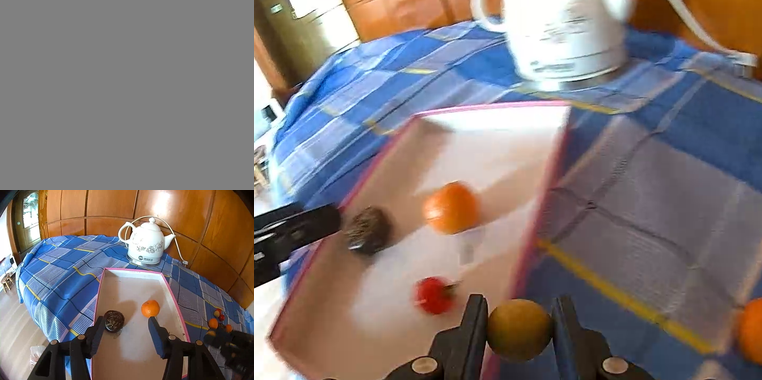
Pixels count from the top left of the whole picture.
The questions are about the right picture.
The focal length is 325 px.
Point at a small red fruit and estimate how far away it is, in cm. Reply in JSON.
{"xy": [435, 295], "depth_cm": 19.7}
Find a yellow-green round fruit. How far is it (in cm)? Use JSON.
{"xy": [521, 328], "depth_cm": 9.9}
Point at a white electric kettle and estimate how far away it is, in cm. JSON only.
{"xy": [567, 18], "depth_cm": 29.9}
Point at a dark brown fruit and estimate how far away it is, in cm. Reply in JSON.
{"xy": [368, 230], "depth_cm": 24.9}
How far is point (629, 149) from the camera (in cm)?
26.8
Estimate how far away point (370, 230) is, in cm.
24.9
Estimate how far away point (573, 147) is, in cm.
29.0
